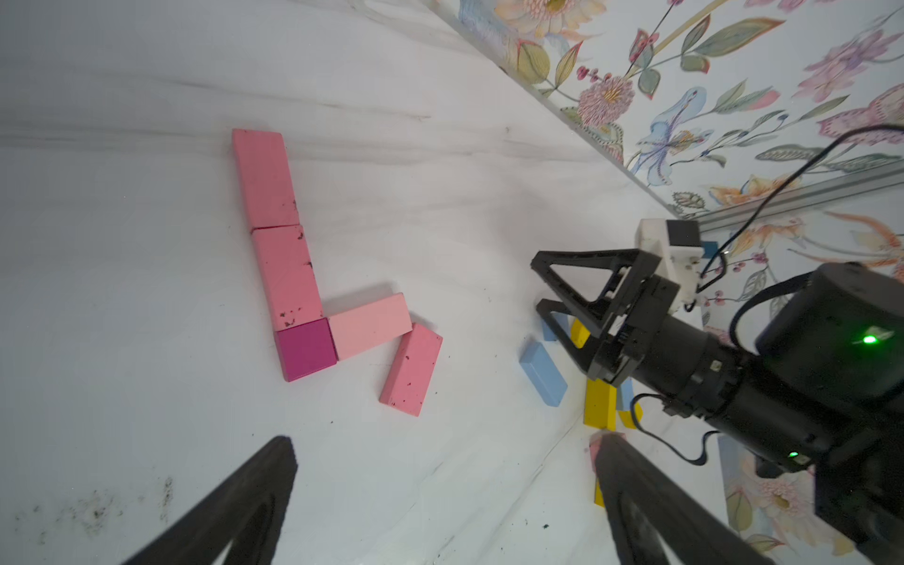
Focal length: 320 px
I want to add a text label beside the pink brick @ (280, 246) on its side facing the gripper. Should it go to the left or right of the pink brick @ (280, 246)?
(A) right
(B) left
(A)
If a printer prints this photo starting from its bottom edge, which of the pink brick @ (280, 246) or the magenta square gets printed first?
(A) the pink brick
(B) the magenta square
(B)
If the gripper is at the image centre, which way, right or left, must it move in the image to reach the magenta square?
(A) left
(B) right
(A)
